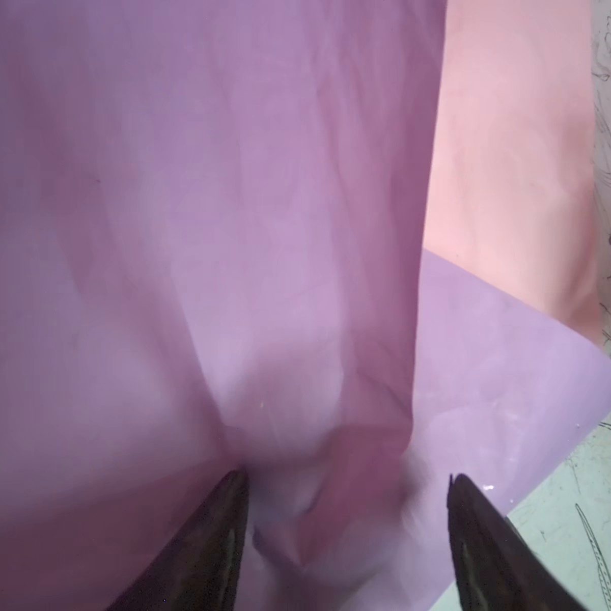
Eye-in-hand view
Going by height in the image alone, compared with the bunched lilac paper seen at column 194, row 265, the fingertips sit lower.
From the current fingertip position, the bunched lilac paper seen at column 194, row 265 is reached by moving 4.4cm to the left, 5.0cm up and 3.4cm forward.
